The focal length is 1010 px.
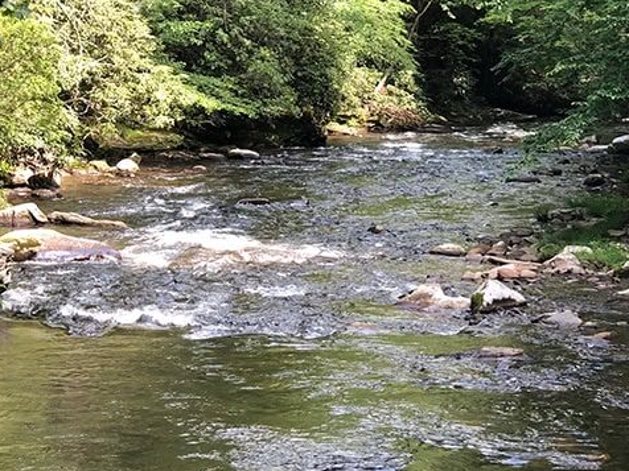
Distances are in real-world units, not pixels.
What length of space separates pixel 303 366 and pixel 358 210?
30.2 feet

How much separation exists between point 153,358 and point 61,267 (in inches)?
168

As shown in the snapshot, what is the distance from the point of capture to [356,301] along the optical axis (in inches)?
460

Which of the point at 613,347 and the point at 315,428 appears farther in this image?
the point at 613,347

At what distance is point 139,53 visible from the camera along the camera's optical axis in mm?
23846

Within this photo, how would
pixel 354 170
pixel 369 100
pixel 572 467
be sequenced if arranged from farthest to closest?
pixel 369 100 > pixel 354 170 > pixel 572 467

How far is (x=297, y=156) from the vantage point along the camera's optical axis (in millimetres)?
26703

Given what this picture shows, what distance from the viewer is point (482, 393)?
8309 millimetres

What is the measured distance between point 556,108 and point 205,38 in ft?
62.3

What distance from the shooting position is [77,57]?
22.0 metres

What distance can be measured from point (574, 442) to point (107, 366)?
4.18 metres

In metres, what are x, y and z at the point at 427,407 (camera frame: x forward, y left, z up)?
(7.96, -0.89, -1.35)

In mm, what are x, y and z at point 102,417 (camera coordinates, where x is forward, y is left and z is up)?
(7705, 1606, -1381)

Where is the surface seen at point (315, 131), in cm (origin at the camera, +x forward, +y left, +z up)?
(2962, -2, 307)

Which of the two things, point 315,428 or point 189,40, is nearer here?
point 315,428

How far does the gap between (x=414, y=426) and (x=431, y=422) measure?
166 millimetres

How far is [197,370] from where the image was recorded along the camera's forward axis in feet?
29.5

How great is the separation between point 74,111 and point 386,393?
16638mm

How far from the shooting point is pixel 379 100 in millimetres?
36268

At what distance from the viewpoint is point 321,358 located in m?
9.37

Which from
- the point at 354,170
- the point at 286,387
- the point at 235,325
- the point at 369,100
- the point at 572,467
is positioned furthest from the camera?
the point at 369,100

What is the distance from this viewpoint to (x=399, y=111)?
36.6 metres
